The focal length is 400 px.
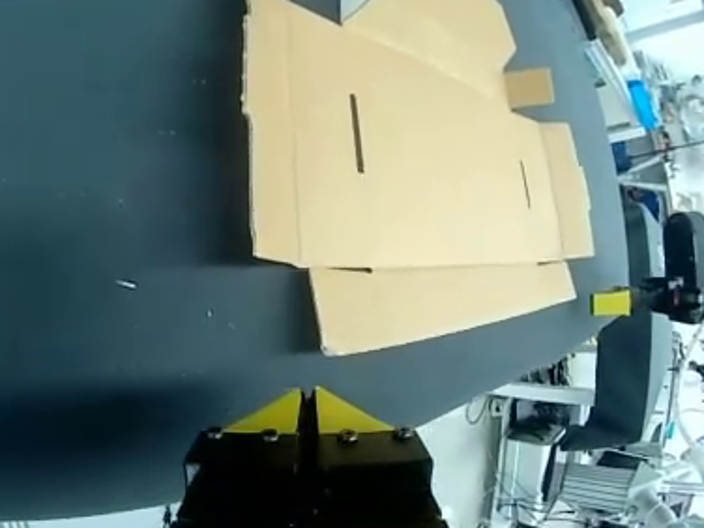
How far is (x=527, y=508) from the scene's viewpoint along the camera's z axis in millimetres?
1394

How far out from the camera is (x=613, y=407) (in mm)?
992

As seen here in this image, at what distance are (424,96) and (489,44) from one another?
15.9 centimetres

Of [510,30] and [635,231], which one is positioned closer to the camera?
[510,30]

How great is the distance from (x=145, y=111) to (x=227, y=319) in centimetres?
8.6

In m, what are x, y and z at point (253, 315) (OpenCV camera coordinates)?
(-0.038, 0.020, 0.149)

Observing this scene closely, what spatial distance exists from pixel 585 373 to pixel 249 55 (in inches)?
105.21

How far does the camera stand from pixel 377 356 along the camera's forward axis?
7.44 inches

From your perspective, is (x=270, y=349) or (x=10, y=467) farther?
(x=270, y=349)

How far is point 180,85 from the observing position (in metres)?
0.135

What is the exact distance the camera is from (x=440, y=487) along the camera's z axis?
1.376 m

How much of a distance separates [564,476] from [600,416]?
27.04 inches

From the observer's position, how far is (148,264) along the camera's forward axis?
4.89 inches

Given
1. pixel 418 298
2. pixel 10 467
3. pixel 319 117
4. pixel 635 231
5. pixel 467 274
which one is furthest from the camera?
pixel 635 231

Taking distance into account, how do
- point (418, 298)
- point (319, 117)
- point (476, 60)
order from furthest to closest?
1. point (476, 60)
2. point (418, 298)
3. point (319, 117)

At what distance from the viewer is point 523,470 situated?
1.456m

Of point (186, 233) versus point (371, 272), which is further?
point (371, 272)

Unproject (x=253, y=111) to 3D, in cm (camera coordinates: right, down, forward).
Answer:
(-3.3, -5.2, 12.5)

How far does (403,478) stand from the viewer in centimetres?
6.9

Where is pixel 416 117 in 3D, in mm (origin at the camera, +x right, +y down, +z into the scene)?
(41, -89, 227)

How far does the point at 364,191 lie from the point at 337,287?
0.053 metres

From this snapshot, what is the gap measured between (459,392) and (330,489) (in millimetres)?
184

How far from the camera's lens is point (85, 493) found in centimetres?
9.8
